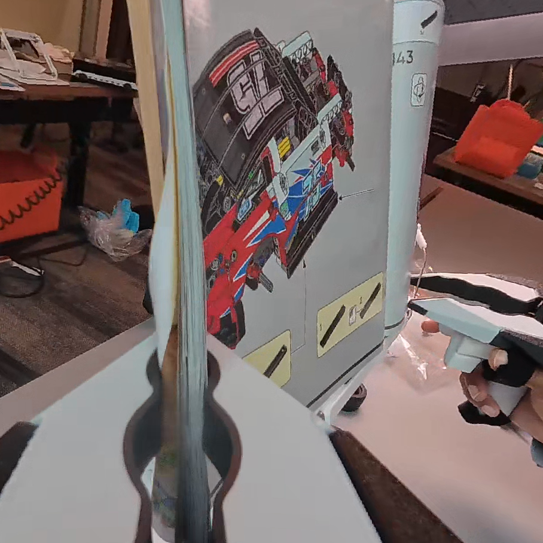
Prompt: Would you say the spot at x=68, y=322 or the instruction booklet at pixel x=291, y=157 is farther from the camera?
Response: spot at x=68, y=322

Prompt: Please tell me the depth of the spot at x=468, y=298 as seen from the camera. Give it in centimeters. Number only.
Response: 44.5

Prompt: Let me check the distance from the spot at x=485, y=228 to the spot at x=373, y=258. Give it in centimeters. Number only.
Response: 132.6

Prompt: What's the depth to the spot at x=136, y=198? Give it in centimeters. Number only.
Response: 289.5

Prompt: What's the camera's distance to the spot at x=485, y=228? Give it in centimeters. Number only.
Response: 150.8

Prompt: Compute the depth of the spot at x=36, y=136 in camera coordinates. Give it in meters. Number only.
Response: 2.851

